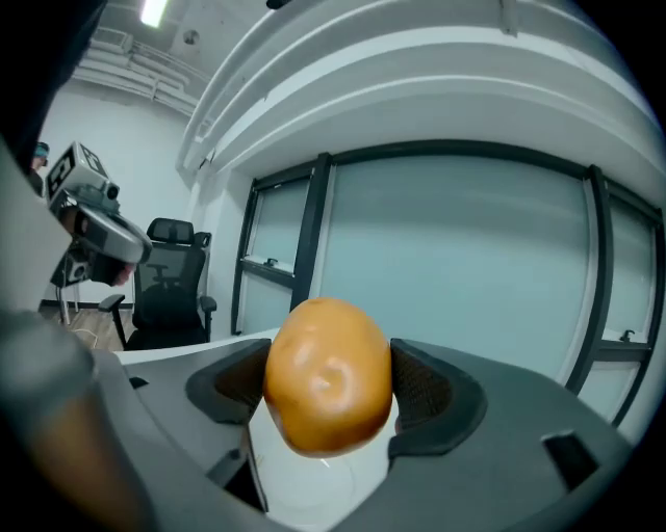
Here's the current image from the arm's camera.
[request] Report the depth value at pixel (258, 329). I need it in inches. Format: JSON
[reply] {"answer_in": 55.0}
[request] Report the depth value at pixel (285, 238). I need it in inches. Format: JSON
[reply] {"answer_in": 49.0}
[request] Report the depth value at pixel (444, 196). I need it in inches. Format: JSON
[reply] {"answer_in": 26.0}
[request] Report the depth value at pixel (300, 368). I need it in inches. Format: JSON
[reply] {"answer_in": 2.2}
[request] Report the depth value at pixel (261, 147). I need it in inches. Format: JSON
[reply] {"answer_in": 38.1}
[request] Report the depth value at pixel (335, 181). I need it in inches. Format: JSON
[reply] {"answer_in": 40.1}
